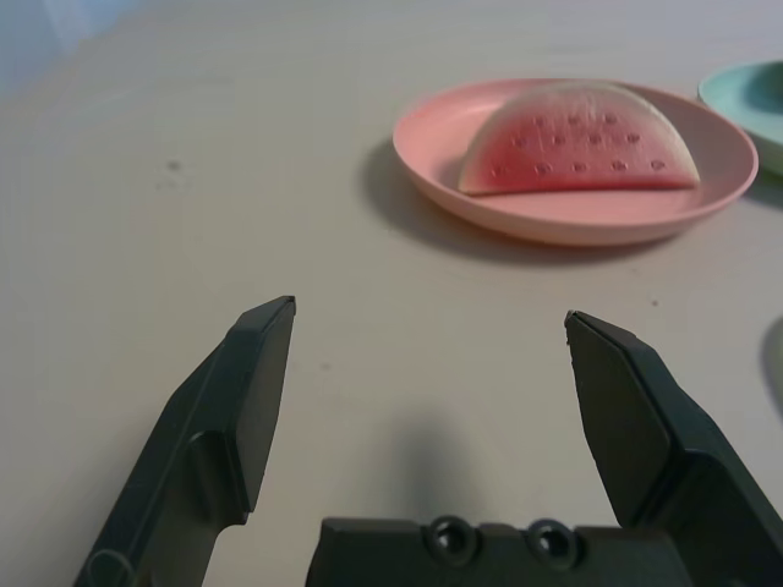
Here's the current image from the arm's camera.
What depth does the camera see the pink plate at? Reply in plain English.
298 mm from the camera.
I'd like the distance from the camera to the watermelon. Reply in plain English.
It's roughly 260 mm from the lens.
What is the true length of the watermelon, not its size in pixels? Reply in plain English.
110 mm or so.
